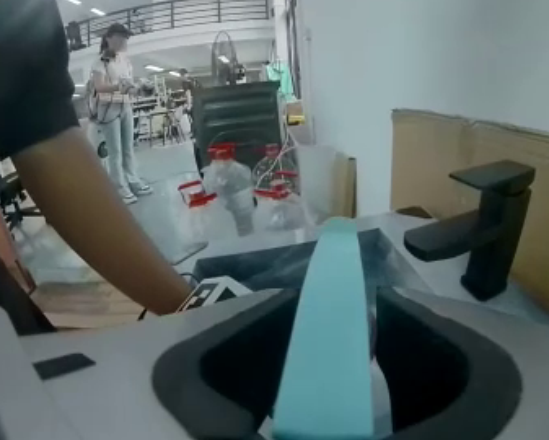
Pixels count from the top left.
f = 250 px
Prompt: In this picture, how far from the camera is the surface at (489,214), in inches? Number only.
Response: 8.2

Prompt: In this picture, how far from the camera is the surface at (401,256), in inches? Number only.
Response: 14.9

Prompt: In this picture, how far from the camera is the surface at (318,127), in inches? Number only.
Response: 70.5

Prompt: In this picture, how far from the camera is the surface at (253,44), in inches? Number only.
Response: 204.4

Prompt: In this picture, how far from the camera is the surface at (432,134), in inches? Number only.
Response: 16.8

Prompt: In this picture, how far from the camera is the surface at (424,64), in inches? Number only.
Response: 16.2

